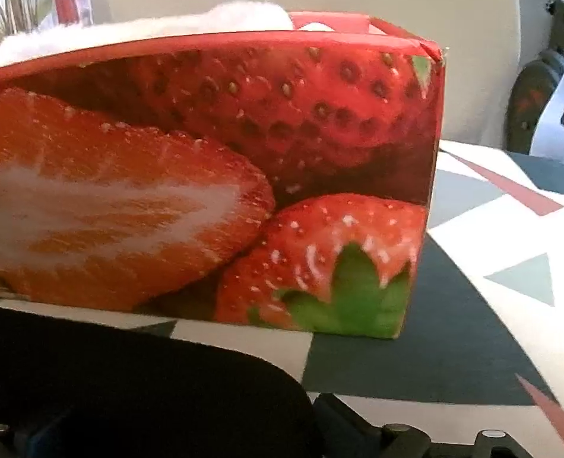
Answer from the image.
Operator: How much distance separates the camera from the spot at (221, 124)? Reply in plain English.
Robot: The depth of the spot at (221, 124) is 153 mm.
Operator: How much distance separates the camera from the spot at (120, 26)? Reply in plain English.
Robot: The depth of the spot at (120, 26) is 283 mm.
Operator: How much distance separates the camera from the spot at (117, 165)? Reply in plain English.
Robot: The depth of the spot at (117, 165) is 165 mm.
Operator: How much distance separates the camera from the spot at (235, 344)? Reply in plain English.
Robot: The depth of the spot at (235, 344) is 192 mm.
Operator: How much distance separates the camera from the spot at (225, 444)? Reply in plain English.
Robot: The depth of the spot at (225, 444) is 121 mm.
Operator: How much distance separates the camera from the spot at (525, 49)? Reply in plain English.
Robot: The depth of the spot at (525, 49) is 1405 mm.
